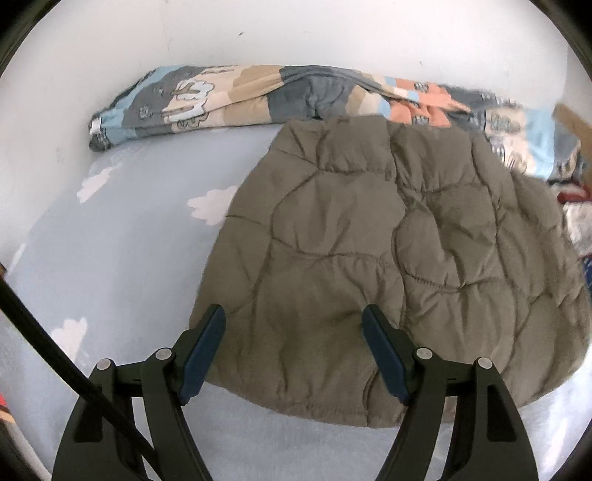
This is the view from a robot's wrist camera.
Length of the straight line joining the surface at (223, 113) and the surface at (287, 191)? (Unit: cm) Roughly is fine. Digits only.
Answer: 41
Which is at less depth: the patterned blanket near (296, 96) or the surface at (465, 138)?
Answer: surface at (465, 138)
At which pixel can you see the brown quilted jacket, and how far away, in cm?
Answer: (370, 259), 14 centimetres
Does the photo show a pale blue bed sheet? Reply YES or NO.
Answer: YES.
Could you work out the distance between the surface at (288, 113) and the surface at (120, 325)? (Unit: cm) Roughly is fine. Digits only.
Answer: 51
